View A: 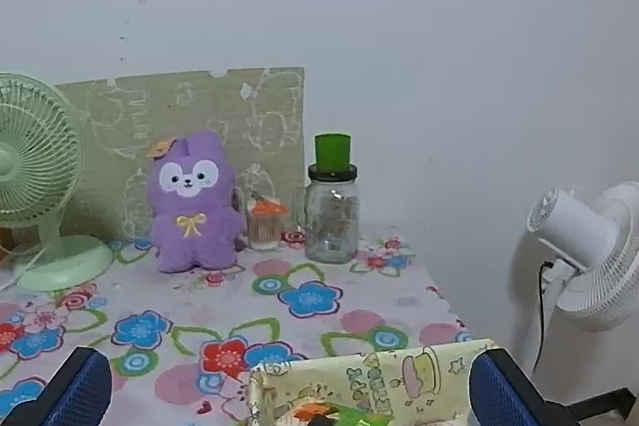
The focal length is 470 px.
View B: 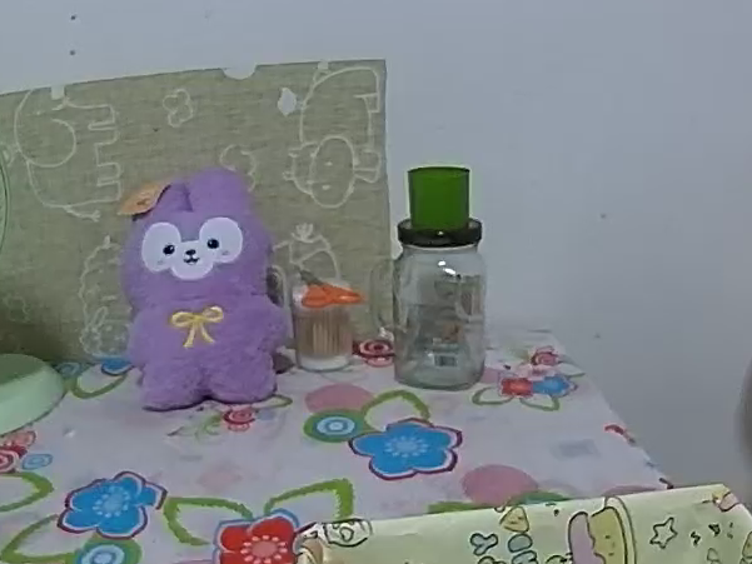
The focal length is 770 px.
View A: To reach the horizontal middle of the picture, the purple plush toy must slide right.
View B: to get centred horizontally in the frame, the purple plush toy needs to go right.
